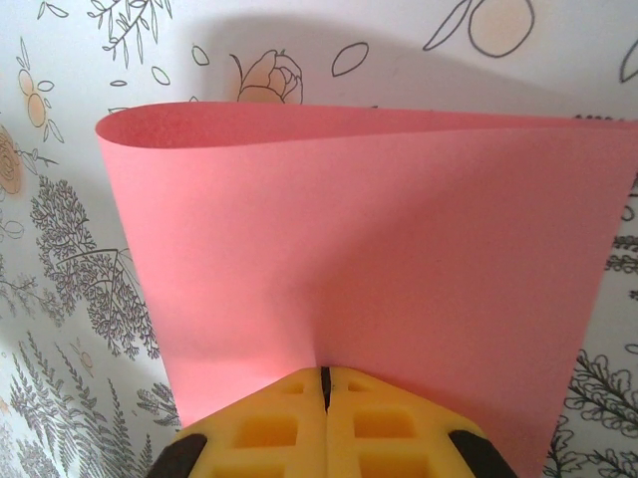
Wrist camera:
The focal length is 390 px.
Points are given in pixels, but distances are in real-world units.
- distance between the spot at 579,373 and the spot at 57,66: 16.1 centimeters
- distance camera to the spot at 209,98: 9.2 centimeters
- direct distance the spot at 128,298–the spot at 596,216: 13.6 centimeters
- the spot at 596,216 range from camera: 5.7 centimeters
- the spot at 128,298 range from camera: 13.5 centimeters
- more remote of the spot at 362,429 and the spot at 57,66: the spot at 57,66
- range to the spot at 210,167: 9.5 centimeters
